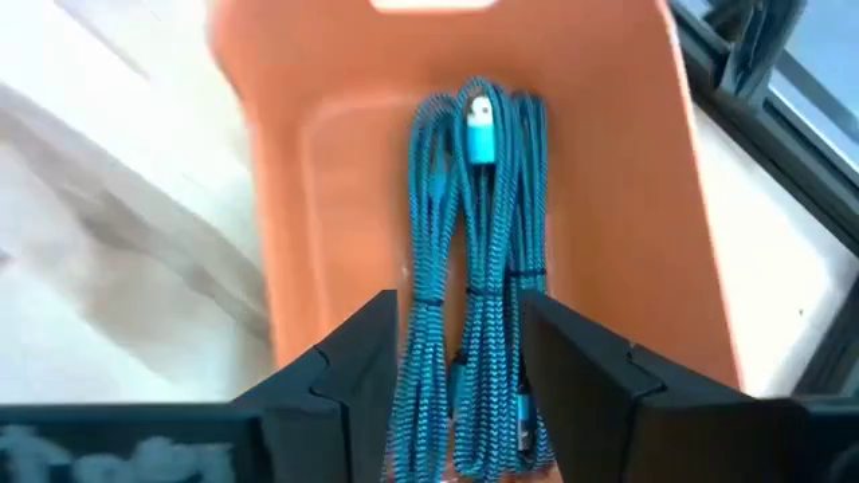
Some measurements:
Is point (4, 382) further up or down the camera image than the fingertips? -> down
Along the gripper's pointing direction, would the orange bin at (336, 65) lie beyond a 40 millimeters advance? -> yep
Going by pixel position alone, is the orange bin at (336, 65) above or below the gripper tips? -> above
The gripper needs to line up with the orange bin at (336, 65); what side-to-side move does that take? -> left 48 millimeters
